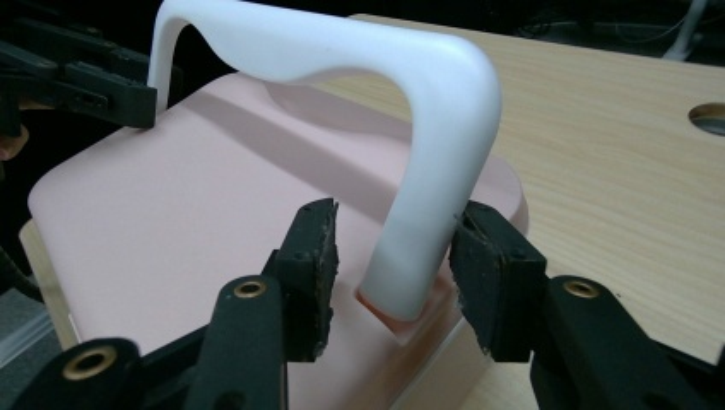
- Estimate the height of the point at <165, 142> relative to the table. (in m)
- Its height is 0.153 meters.
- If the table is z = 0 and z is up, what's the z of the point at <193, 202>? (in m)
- It's 0.149 meters up.
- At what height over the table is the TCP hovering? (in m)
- The drop is 0.164 meters.
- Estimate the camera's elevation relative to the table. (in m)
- It's 0.251 meters up.
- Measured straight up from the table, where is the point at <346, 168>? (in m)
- Its height is 0.145 meters.
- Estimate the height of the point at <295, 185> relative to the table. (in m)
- It's 0.147 meters up.
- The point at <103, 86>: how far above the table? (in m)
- Its height is 0.182 meters.
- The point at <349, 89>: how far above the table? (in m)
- Its height is 0.000 meters.
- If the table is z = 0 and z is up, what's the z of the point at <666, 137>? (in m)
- It's 0.000 meters up.
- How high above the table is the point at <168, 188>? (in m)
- Its height is 0.151 meters.
